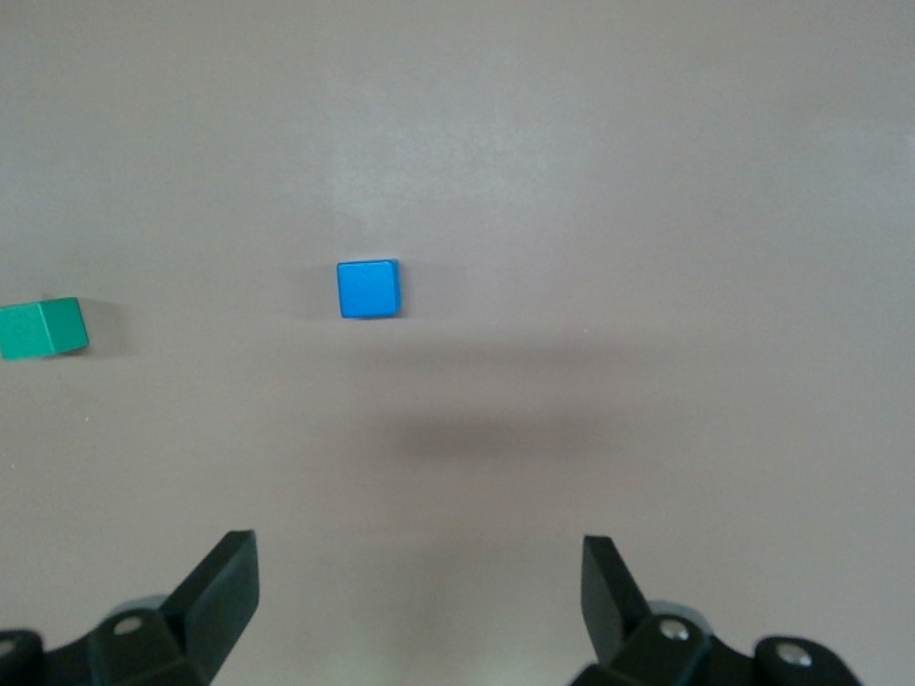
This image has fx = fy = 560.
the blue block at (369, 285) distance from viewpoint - 49.3 centimetres
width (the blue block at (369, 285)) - 5.4 centimetres
